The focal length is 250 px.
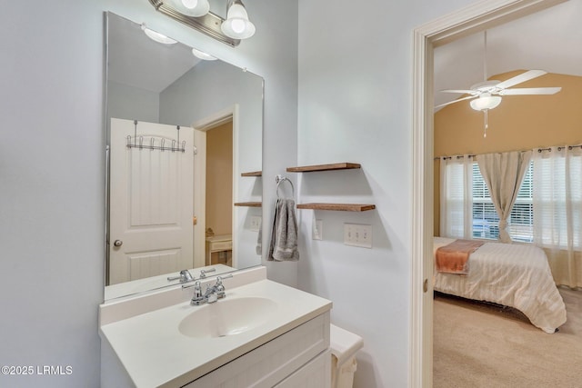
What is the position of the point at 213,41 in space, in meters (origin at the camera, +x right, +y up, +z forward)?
(-0.38, 0.74, 1.23)

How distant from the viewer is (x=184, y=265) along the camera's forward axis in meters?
1.16

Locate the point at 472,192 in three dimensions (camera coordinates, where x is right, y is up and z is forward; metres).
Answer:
(3.20, 0.03, 4.48)

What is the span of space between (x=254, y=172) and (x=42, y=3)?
981 millimetres

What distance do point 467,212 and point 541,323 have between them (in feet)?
7.68

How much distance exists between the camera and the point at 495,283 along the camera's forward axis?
9.07 feet

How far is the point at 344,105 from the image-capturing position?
56.1 inches

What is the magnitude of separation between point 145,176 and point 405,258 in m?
1.21

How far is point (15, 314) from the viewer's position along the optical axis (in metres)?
0.75

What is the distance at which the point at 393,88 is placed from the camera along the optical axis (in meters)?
1.24

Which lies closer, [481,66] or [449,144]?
[481,66]

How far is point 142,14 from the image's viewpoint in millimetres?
1009

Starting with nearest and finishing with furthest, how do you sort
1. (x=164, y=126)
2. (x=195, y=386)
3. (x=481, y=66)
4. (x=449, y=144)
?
(x=195, y=386) → (x=164, y=126) → (x=481, y=66) → (x=449, y=144)

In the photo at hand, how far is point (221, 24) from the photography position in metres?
1.21

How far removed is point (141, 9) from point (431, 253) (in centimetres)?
161

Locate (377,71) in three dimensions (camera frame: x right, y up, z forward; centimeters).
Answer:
(44, 63, 130)

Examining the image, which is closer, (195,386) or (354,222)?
(195,386)

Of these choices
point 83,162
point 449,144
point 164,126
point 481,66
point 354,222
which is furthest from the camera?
point 449,144

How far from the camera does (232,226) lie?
135 cm

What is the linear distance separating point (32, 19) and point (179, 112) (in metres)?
0.50

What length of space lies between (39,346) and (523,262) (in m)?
3.74

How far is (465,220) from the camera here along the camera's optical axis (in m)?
4.51

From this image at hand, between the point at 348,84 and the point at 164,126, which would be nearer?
the point at 164,126
